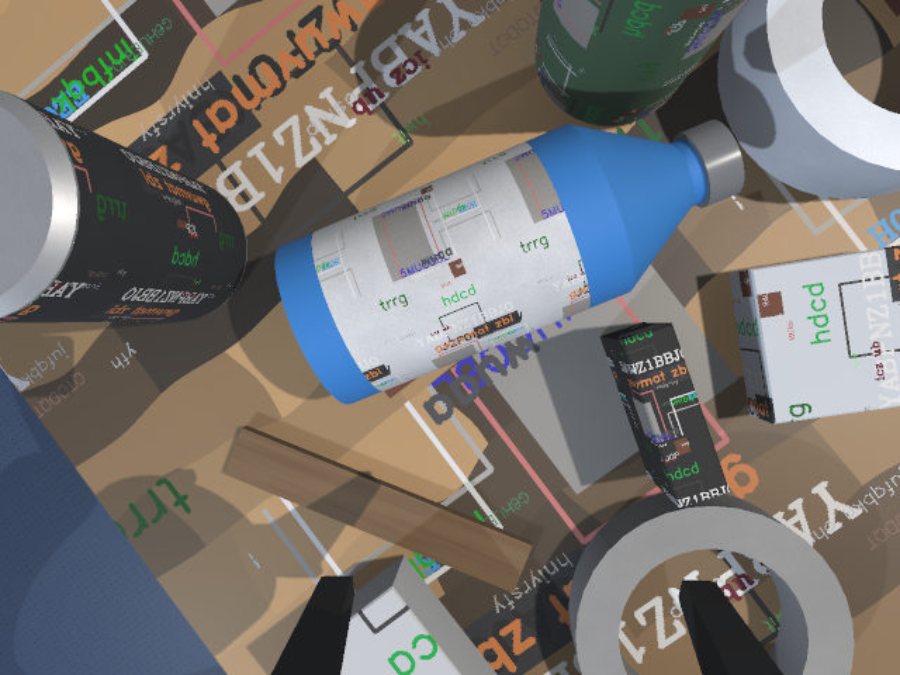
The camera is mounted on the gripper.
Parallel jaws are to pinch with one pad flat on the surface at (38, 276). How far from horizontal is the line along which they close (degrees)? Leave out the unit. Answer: 45
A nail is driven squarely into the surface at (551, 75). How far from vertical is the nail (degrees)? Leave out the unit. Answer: 90
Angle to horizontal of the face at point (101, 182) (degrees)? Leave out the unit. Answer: 90
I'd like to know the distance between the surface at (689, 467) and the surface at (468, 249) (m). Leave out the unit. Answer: 0.115
